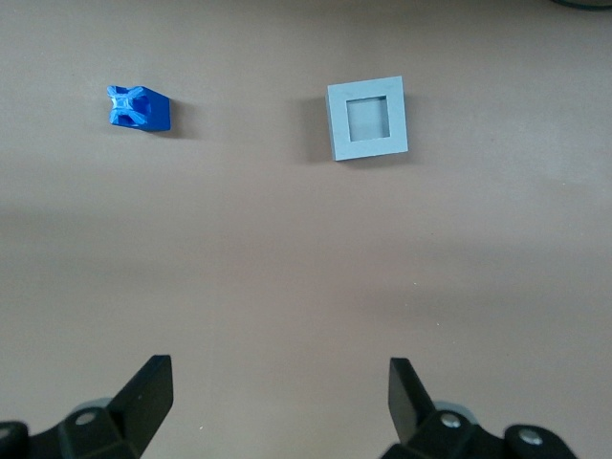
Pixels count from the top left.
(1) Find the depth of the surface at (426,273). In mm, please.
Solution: About 568 mm.
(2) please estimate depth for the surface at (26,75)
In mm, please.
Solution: About 511 mm.
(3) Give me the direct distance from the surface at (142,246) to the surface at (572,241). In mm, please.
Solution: About 657 mm.
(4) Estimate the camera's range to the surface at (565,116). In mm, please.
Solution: About 528 mm.
